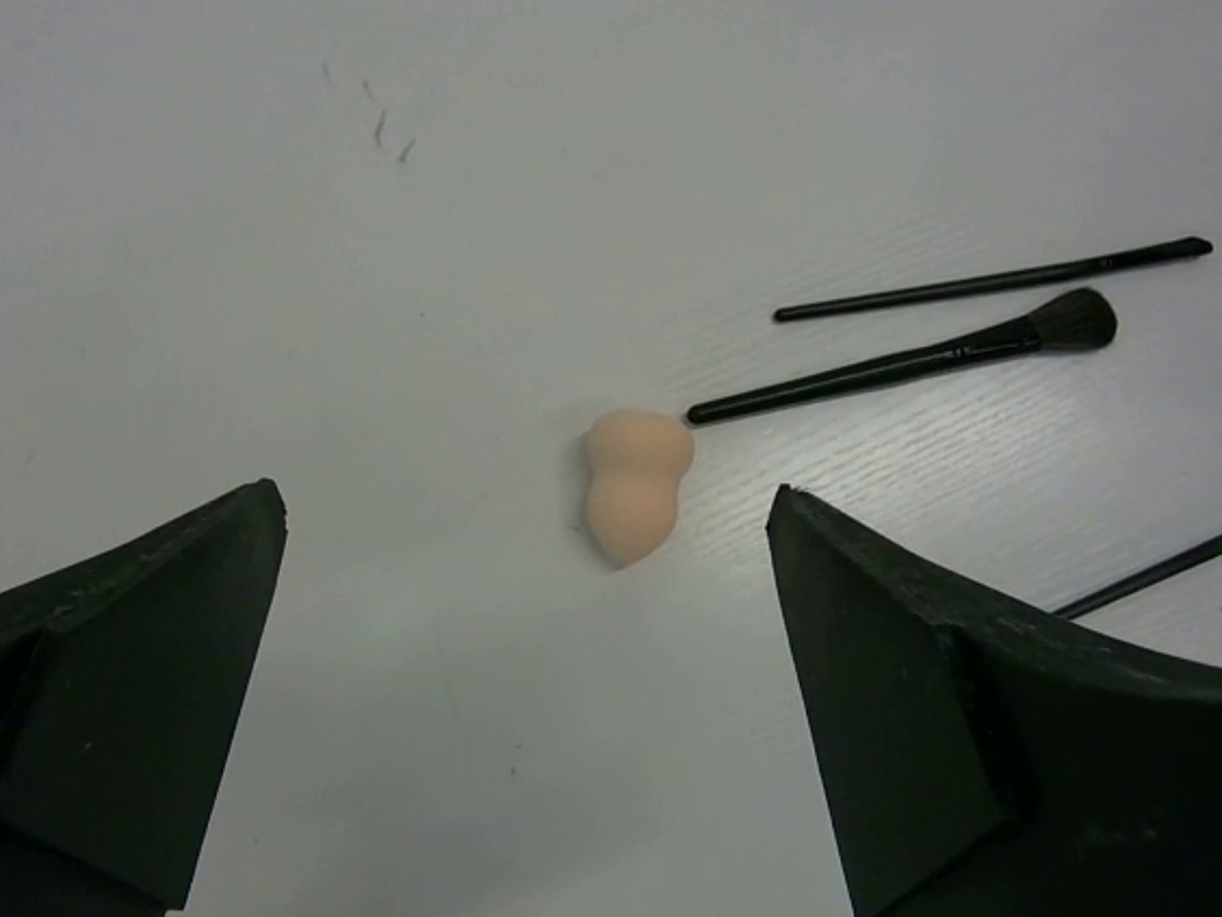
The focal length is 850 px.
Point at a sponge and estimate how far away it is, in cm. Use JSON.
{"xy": [633, 486], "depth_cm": 30.5}
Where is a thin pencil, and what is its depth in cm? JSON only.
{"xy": [989, 280], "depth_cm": 34.1}
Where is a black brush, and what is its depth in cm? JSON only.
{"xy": [902, 363], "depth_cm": 33.2}
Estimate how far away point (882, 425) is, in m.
0.34
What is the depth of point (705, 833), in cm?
30.7
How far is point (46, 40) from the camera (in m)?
0.40
